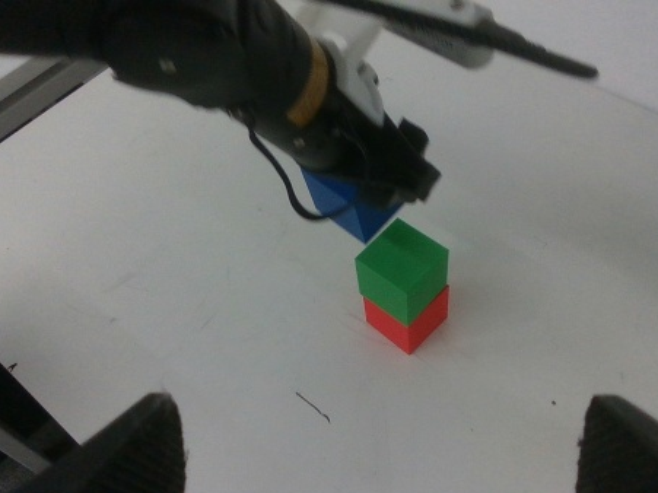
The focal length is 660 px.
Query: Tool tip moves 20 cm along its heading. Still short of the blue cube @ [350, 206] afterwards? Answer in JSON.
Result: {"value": true}
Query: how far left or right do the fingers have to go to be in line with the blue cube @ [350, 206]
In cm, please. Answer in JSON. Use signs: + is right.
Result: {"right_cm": -0.4}
